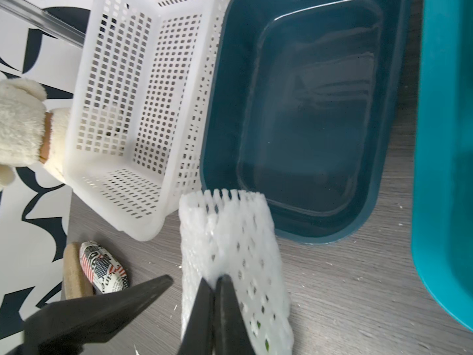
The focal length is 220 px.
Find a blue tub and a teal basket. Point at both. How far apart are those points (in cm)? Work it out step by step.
Blue tub: at (302, 97), depth ≈ 25.5 cm
Teal basket: at (471, 185), depth ≈ 17.0 cm
Gap in the image plane ≈ 13.0 cm
Depth gap = 25.5 - 17.0 = 8.5 cm
Straight-line distance = √(gap in the image plane² + depth gap²) = √(13.0² + 8.5²) = 15.5 cm
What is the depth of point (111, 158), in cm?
40.4
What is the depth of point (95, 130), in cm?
37.8
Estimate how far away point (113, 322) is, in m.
0.151
